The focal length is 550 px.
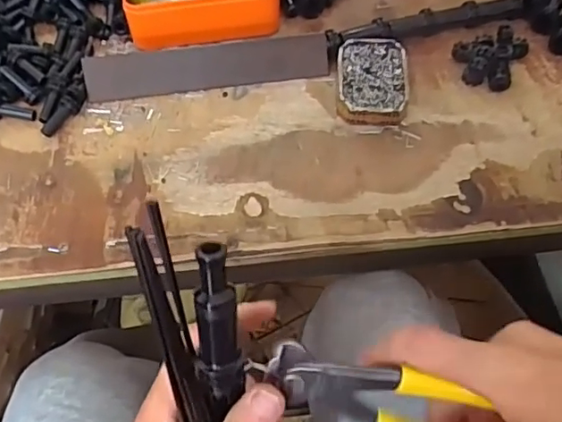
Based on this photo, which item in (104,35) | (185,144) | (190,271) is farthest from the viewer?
(104,35)

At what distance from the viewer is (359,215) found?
0.434m

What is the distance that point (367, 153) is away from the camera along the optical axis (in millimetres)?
467

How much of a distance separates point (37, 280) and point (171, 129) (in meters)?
0.165

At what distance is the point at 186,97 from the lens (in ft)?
1.651

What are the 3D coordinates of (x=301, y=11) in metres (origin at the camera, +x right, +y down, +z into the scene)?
(0.020, -0.197, 0.547)

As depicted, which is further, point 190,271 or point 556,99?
point 556,99

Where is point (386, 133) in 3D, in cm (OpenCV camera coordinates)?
(9.1, -6.7, 47.7)

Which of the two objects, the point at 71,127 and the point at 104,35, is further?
the point at 104,35

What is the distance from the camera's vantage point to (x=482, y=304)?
4.162ft

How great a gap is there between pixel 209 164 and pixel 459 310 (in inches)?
39.22

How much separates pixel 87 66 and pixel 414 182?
30.5 centimetres

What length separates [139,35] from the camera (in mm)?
526

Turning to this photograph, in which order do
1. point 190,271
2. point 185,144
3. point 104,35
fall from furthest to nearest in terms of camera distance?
1. point 104,35
2. point 185,144
3. point 190,271

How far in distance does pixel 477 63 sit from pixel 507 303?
0.858 meters

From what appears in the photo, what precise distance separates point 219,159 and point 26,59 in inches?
7.94

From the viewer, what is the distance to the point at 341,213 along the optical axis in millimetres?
435

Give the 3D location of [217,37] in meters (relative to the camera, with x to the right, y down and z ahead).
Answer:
(-0.061, -0.167, 0.536)

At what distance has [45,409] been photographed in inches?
15.94

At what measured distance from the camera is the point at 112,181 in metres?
0.453

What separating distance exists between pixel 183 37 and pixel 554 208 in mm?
364

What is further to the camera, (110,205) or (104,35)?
(104,35)

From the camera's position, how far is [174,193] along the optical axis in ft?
1.468
